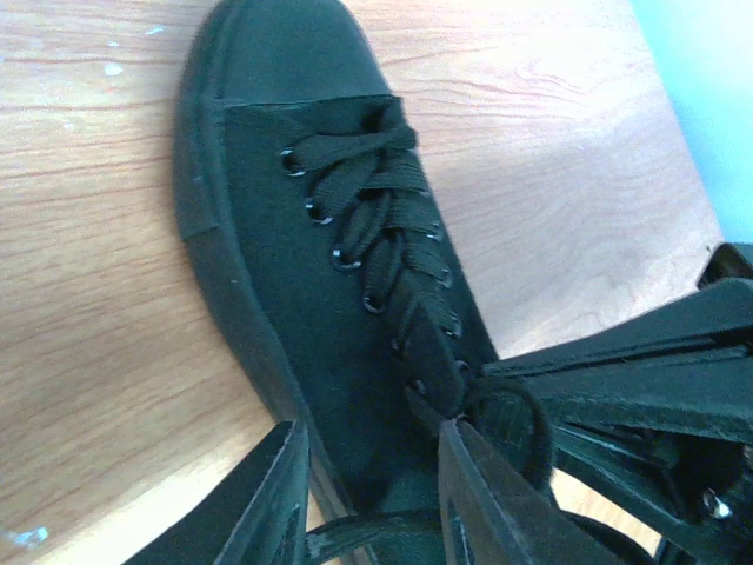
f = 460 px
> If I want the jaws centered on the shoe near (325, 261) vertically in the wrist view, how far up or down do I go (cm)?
Measured in the wrist cam image, the shoe near (325, 261)'s vertical distance from the end effector's aim line is 1.8 cm up.
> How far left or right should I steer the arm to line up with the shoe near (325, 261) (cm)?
To be in line with the shoe near (325, 261), the fingertips should slide 1.6 cm left.
